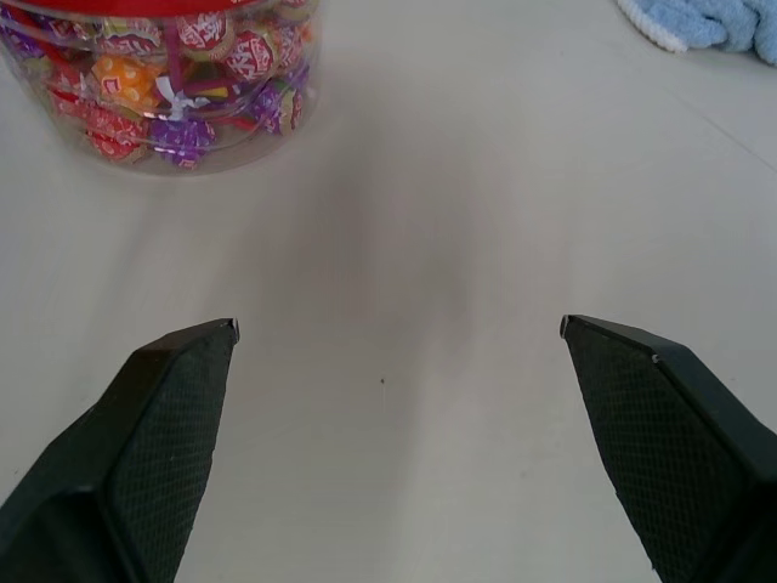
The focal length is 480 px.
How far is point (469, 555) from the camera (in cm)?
13.7
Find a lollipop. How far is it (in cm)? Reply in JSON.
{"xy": [182, 142], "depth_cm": 19.6}
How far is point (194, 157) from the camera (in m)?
0.204
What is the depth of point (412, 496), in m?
0.149
